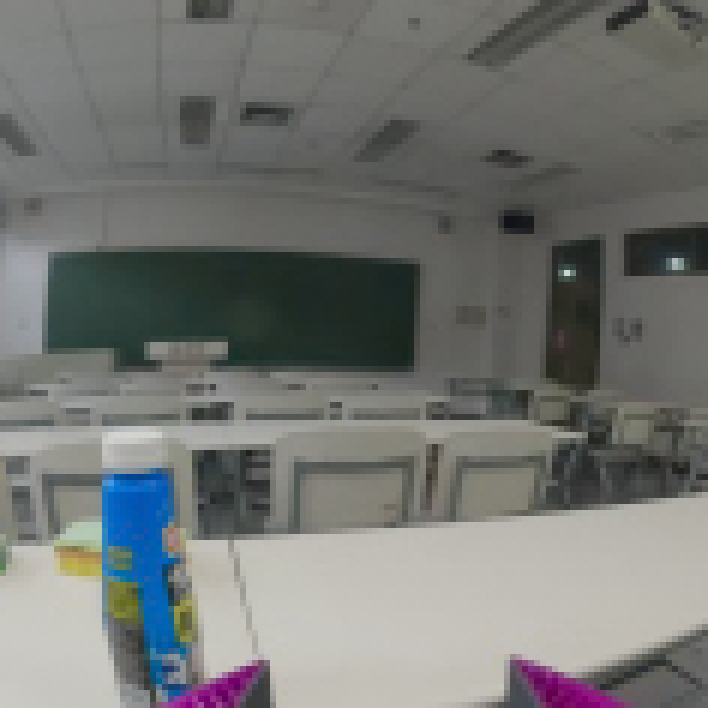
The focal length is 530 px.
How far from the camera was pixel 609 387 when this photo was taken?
6160 mm

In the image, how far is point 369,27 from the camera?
111.67 inches

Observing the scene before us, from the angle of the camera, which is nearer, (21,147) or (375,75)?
(375,75)

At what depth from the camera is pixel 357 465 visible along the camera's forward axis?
1445 millimetres

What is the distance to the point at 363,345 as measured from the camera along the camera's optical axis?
703.7cm

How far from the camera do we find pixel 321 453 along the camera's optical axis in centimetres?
140.1

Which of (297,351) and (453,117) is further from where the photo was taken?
(297,351)

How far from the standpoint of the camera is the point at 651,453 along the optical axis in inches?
153.97

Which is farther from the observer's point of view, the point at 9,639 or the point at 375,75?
the point at 375,75

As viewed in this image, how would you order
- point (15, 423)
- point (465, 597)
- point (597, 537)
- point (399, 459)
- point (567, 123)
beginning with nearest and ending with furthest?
point (465, 597) < point (597, 537) < point (399, 459) < point (15, 423) < point (567, 123)

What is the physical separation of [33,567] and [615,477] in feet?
14.700

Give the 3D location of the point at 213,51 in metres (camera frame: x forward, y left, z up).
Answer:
(3.053, 0.974, 2.147)

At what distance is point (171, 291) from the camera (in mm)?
6339

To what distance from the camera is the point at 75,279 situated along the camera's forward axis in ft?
19.689

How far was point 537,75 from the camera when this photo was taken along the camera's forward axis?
10.740 ft

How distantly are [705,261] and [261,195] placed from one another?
5.394m

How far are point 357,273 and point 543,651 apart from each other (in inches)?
265.05

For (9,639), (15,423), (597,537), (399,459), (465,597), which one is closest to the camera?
(9,639)

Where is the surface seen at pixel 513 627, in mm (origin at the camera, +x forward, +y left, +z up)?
(458, -160, -269)

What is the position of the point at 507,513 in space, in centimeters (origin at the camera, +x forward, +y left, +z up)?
(167.4, -52.1, -52.7)

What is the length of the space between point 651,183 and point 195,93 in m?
4.705

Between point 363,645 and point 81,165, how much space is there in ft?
19.960

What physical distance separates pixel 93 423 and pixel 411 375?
5.521m
